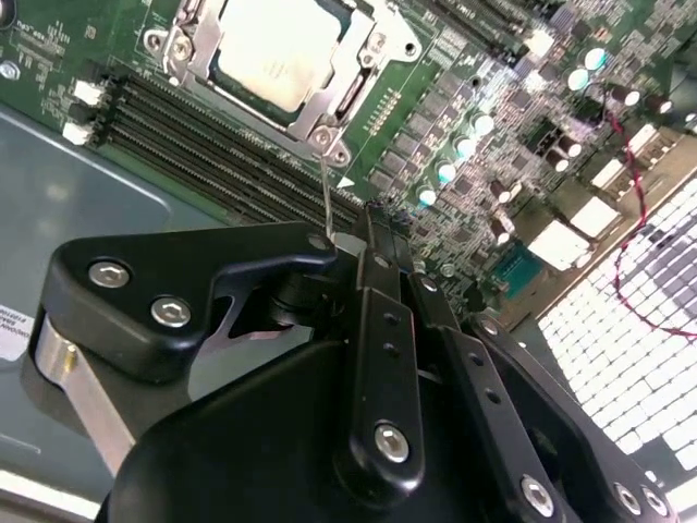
[request] Guess how far the spot at (274,130) is from the lens. Use centimetres. A rough figure will do. Use a full sentence.
[reply] In camera coordinates, the spot at (274,130) has a depth of 20 cm.
[request] distance between the spot at (662,85) and the spot at (15,216) (centimetres)? A rough figure will do. Use a full sentence.
[reply] The spot at (662,85) and the spot at (15,216) are 27 cm apart.
[request] Estimate depth: the spot at (597,89). Use centimetres. A rough figure will do. Use a full sentence.
[reply] From the viewpoint of this photo, the spot at (597,89) is 19 cm away.
[request] How much greater is the camera distance to the spot at (93,205) than to the spot at (15,216) (centimetres)? A rough figure will do. Use a full sentence.
[reply] The additional distance from the camera to the spot at (93,205), beyond the spot at (15,216), is 3 cm.
[request] From the camera's point of view, which is nearer: the spot at (403,495) or the spot at (662,85)? Use a full sentence.
[reply] From the camera's viewpoint, the closer of the spot at (403,495) and the spot at (662,85) is the spot at (403,495).
[request] Distance between the spot at (405,124) and the spot at (597,89) please
Use centimetres. A rough figure will do. Use a full sentence.
[reply] From the spot at (405,124) to the spot at (597,89) it is 8 cm.
[request] How far does the camera sit from the spot at (405,124) (centimetres)? A rough figure will do. Use a full sentence.
[reply] The photo places the spot at (405,124) at a depth of 20 cm.
